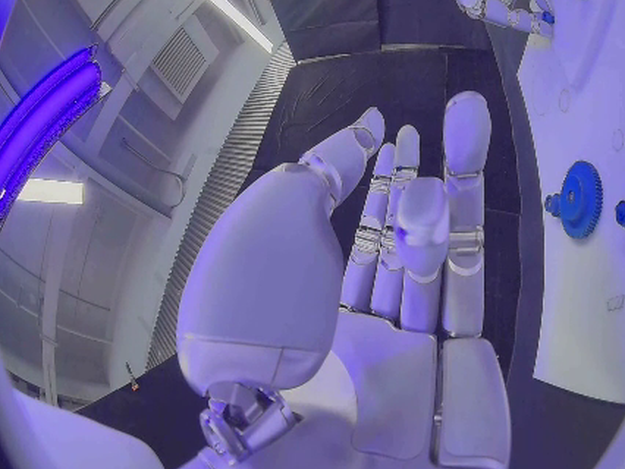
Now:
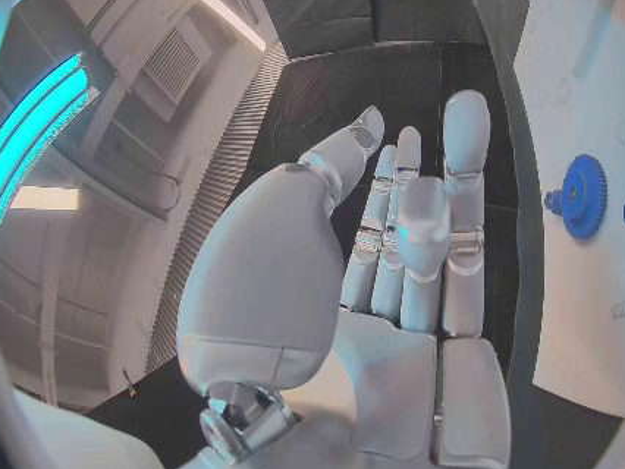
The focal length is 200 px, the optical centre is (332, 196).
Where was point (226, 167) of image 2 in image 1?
[231, 166]
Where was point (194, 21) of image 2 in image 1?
[201, 20]
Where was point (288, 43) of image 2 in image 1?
[295, 44]
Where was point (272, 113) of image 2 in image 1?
[278, 114]
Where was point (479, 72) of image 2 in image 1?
[483, 78]
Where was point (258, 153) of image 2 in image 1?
[264, 152]
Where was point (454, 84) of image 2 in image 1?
[457, 88]
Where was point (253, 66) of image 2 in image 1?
[259, 67]
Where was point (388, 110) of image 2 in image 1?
[392, 113]
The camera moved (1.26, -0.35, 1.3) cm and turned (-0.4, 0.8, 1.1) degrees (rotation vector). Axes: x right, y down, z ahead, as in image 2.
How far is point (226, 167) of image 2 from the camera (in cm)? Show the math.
Match in image 1: (231, 166)
Lens distortion: too large to triangulate
Estimated depth ≈ 125.9 cm
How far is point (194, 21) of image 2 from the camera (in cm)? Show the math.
Match in image 1: (201, 20)
Lens distortion: too large to triangulate
Estimated depth ≈ 142.2 cm
